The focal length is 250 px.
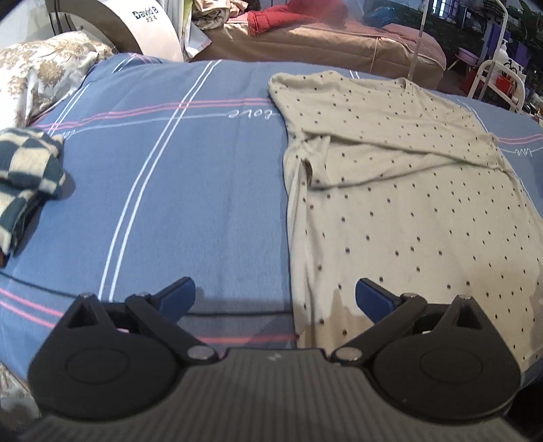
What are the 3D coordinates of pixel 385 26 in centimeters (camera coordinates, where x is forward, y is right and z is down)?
(112.5, 68.6, -119.1)

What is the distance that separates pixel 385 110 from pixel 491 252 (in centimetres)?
27.0

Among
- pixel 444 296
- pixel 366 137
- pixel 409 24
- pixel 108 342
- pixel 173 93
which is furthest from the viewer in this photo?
pixel 409 24

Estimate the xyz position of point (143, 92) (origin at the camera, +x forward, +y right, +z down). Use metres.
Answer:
(0.389, -0.243, -0.235)

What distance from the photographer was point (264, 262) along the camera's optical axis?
8.15 inches

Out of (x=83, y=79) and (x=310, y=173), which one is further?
(x=83, y=79)

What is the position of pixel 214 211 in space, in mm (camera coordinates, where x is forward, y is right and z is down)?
(238, -56, -8)

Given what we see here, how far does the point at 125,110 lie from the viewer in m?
0.356

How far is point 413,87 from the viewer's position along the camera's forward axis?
422 millimetres

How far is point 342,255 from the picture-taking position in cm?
21.2

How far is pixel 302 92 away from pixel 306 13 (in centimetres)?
98.2

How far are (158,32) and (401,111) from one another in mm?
830

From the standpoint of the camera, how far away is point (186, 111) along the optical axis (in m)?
0.346

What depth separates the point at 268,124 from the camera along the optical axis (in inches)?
12.97

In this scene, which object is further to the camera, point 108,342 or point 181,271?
point 181,271

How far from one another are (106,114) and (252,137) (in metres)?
0.286

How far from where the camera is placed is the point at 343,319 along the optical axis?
0.175 meters

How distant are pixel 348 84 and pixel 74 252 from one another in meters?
0.478

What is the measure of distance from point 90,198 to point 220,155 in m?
0.165

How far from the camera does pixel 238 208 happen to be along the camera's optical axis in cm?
24.1

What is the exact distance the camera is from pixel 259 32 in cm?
88.3

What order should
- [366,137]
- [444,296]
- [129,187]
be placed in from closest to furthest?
[444,296] → [129,187] → [366,137]

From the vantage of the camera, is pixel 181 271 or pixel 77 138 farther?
pixel 77 138
